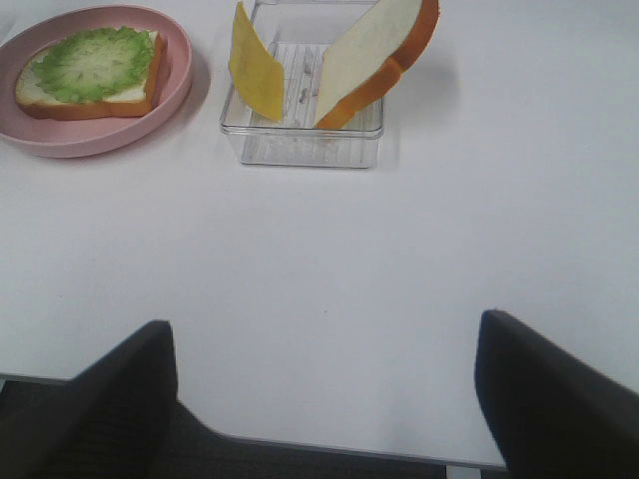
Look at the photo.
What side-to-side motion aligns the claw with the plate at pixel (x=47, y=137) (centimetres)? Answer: Left by 24.4 cm.
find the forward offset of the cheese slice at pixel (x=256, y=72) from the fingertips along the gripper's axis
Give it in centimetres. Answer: About 37.6 cm.
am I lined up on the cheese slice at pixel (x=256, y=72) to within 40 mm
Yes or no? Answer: No.
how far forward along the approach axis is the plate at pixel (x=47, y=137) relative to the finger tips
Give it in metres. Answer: About 0.368 m.
